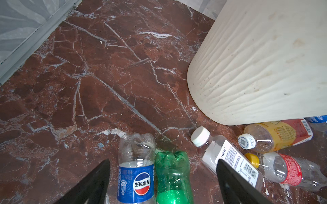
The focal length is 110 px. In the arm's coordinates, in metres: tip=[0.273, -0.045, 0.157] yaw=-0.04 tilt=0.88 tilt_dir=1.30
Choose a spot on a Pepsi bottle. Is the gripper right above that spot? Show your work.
Pepsi bottle: pixel (135, 178)
Spot straight below the gripper: (145, 159)
Offset right in the image ≈ -0.013 m
Offset up in the image ≈ -0.023 m
Image right, in the arm's axes = (cos(yaw), sin(yaw)) = (cos(-0.04), sin(-0.04)) = (0.999, -0.040)
Image up, in the arm's axes = (-sin(yaw), cos(yaw)) = (0.040, 0.999)
Move = offset right × image right + offset up × image up = -0.013 × (0.999, -0.040) + (-0.023) × (0.040, 0.999) = (-0.014, -0.022) m
Goal = tip + move = (0.273, -0.045) + (-0.014, -0.022) = (0.259, -0.067) m
Length of the move = √((-0.014)² + (-0.022)²) = 0.026 m
Lined up (within 0.02 m)? 0.026 ≥ 0.02, so no
